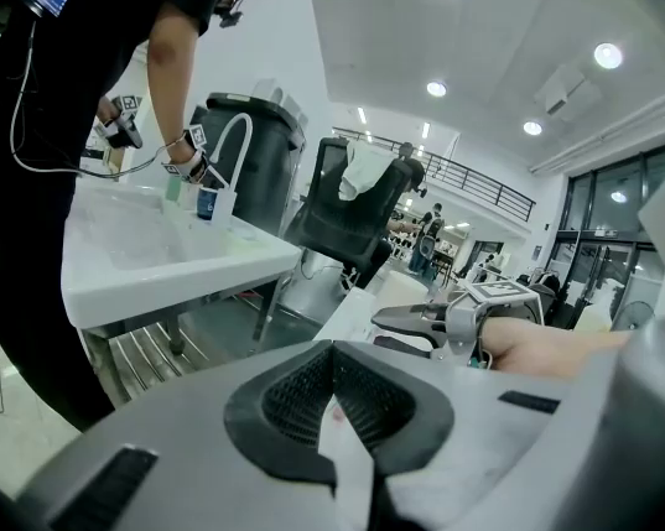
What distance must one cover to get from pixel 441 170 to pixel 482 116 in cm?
195.4

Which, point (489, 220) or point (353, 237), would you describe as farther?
point (489, 220)

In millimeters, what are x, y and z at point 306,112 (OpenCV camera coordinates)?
(-400, -2359, 2343)

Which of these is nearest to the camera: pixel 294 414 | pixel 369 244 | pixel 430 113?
pixel 294 414

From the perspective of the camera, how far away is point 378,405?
73mm

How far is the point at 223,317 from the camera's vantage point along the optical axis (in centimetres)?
82.7

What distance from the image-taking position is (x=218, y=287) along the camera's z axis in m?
0.279

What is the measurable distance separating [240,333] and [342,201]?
32.04 inches

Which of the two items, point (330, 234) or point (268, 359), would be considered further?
point (330, 234)

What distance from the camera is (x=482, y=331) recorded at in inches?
5.54

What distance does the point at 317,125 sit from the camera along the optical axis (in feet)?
9.179

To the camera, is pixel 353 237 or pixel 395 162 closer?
pixel 395 162

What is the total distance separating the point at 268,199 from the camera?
2.942 feet

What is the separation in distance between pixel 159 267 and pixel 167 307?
54mm

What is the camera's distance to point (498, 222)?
4364 millimetres

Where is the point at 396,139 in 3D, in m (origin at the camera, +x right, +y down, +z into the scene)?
(2.140, -4.129, 5.216)

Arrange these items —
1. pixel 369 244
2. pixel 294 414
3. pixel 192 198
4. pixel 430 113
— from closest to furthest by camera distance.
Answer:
pixel 294 414, pixel 192 198, pixel 369 244, pixel 430 113

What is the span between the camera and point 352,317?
12.90 inches

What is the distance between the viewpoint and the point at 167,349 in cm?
54.3

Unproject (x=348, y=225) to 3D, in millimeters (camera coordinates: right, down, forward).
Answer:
(87, -213, 989)

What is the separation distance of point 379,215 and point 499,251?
6.293m

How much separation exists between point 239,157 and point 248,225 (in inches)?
7.88

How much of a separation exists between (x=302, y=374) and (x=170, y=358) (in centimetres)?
78.4
